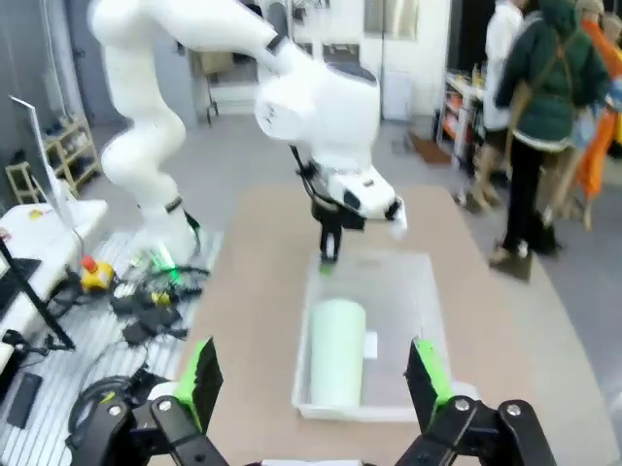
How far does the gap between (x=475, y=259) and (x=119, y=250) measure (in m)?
0.992

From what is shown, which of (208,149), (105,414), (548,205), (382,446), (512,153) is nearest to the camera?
(105,414)

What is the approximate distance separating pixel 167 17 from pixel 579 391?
6.644 feet

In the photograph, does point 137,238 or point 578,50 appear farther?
point 578,50

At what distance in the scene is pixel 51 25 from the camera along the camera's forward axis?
86.78 inches

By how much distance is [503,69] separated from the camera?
4.800 ft

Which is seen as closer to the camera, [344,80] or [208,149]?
[344,80]

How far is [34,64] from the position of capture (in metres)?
2.145

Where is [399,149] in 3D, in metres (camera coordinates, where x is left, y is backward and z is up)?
(-0.843, -3.220, 0.917)

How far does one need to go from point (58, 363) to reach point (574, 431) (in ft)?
6.298

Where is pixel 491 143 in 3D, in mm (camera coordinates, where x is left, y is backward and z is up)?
(-1185, -2057, 672)

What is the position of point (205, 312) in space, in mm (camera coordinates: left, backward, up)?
(199, -633, -126)

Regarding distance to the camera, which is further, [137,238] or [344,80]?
[137,238]

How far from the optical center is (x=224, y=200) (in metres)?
2.525

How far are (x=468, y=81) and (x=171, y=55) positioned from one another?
2987mm

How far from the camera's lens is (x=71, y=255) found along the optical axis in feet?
2.961

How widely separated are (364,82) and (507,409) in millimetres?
395

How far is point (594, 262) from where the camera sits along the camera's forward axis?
1.938m

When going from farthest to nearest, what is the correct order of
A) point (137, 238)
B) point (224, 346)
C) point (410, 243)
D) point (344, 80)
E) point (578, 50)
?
point (578, 50)
point (137, 238)
point (410, 243)
point (224, 346)
point (344, 80)

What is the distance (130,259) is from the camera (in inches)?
34.19

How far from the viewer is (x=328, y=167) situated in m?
0.459

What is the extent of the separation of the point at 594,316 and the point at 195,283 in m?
2.127

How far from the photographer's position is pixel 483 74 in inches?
108.20
